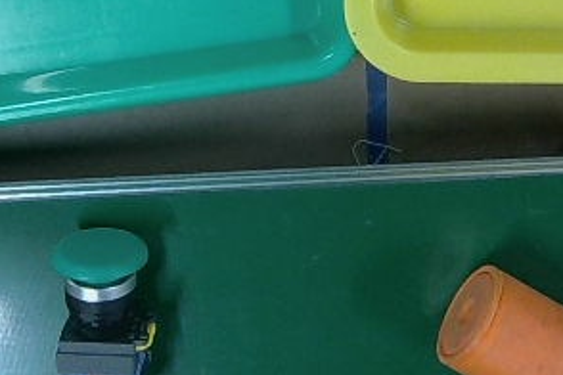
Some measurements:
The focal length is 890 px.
Input: How long is it, the green button?
A) 2.5 inches
B) 1.5 inches
C) 0.5 inches
D) 0.9 inches
Output: B
Input: Please tell me the depth of the green button as seen from the camera.
A) 8.1 inches
B) 26.1 inches
C) 14.6 inches
Output: C
